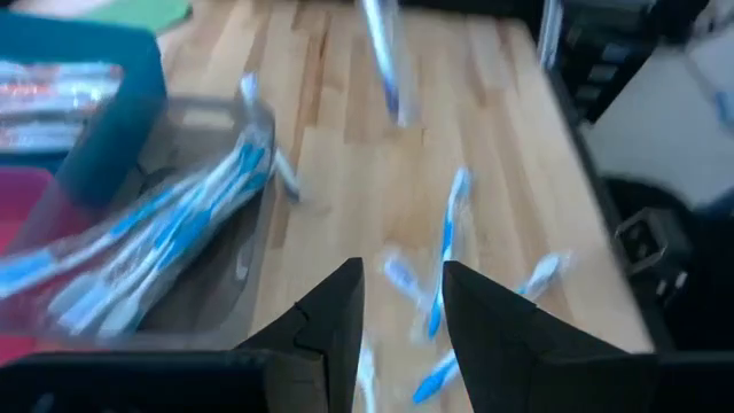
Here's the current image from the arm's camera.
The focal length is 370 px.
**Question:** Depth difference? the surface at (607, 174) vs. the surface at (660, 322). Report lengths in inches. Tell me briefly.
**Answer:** 4.1in, approximately.

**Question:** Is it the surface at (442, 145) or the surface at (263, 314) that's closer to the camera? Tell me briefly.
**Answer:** Should be the surface at (263, 314).

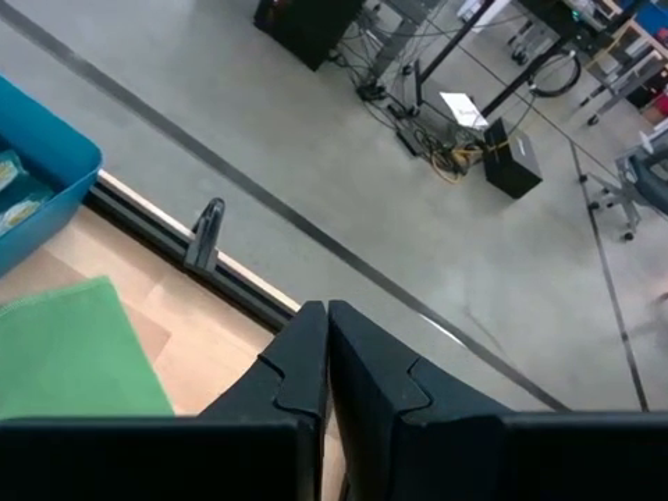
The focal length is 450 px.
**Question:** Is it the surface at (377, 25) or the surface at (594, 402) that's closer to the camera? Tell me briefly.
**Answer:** Should be the surface at (594, 402).

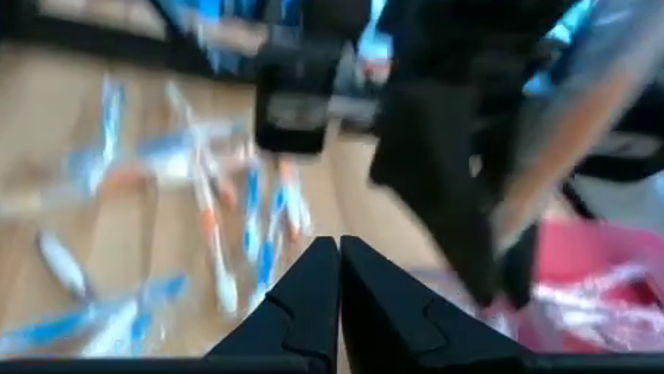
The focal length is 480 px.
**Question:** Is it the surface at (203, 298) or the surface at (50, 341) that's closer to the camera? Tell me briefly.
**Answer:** Should be the surface at (50, 341).

